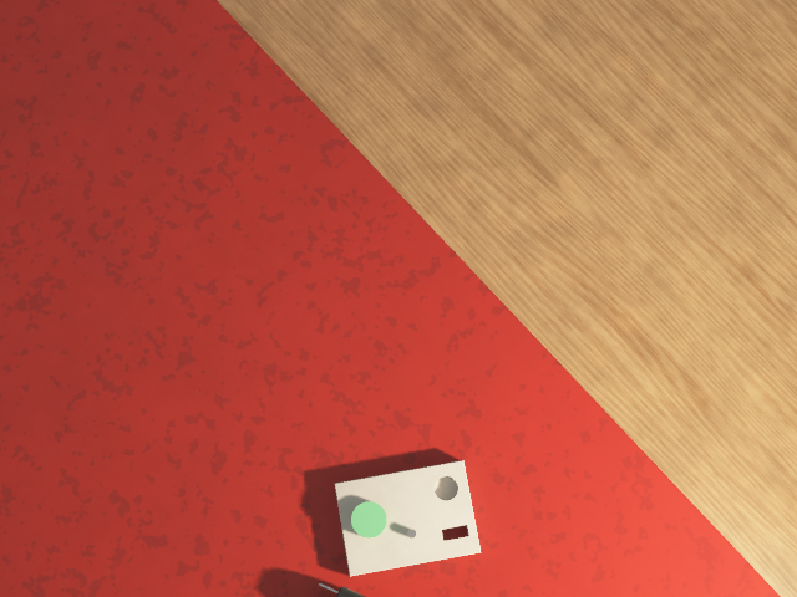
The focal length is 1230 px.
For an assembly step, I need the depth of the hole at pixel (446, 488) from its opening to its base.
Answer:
0.008 metres
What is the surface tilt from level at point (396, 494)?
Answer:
0 deg
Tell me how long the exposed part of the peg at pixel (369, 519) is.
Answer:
0.007 metres
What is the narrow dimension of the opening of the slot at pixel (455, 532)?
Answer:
0.009 metres
